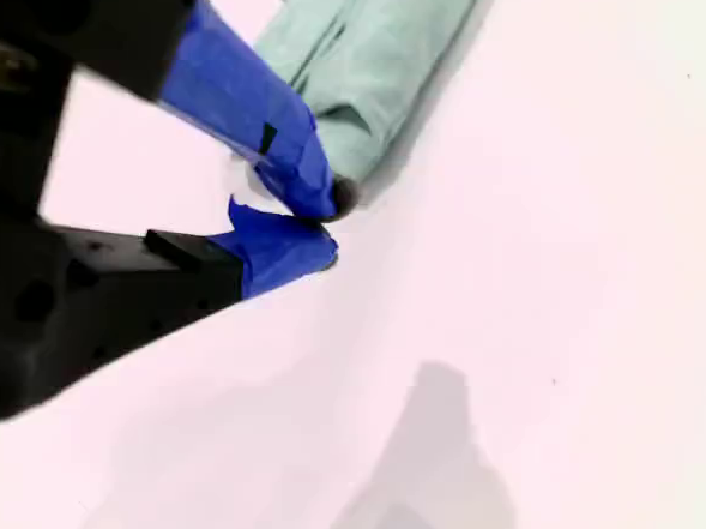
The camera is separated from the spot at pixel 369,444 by 0.161 m.
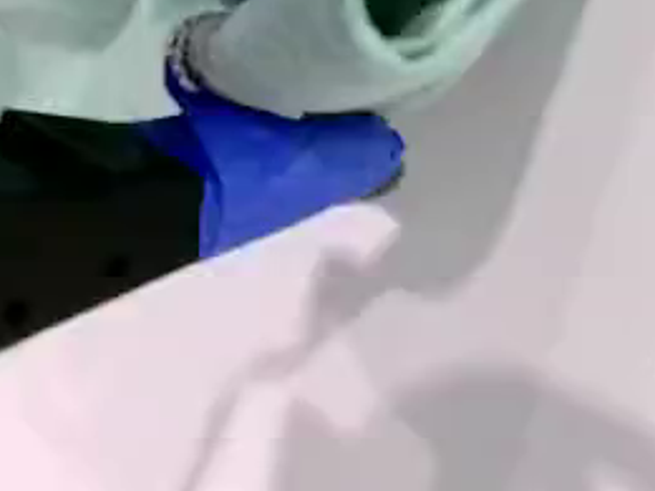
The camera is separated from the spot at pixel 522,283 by 0.159 m.
